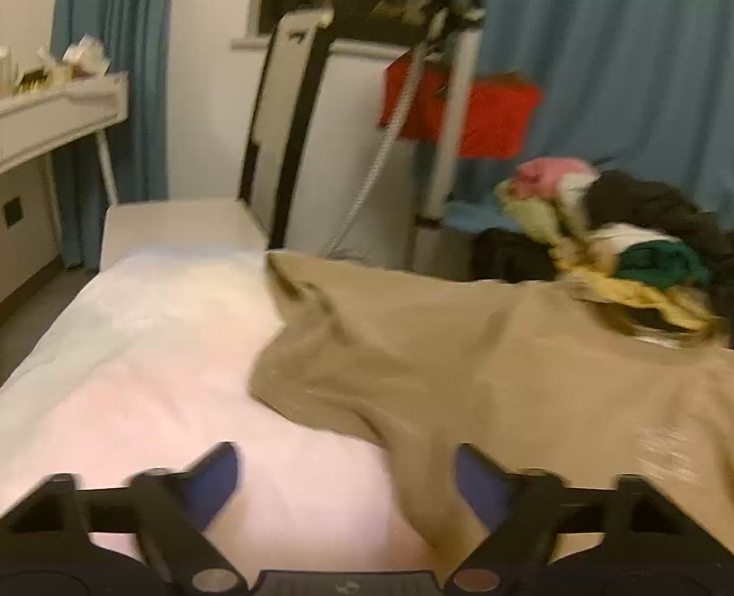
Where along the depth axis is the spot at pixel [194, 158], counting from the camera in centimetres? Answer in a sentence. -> The depth is 149.9 cm.
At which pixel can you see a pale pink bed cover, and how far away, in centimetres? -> [135, 394], 27.1 cm
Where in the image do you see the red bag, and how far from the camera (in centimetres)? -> [497, 118], 92.3 cm
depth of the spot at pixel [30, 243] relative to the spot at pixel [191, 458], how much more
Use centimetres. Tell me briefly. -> Estimated 107.9 cm.
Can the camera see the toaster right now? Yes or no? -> no
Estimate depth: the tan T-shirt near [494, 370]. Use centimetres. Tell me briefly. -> 34.3 cm or so.
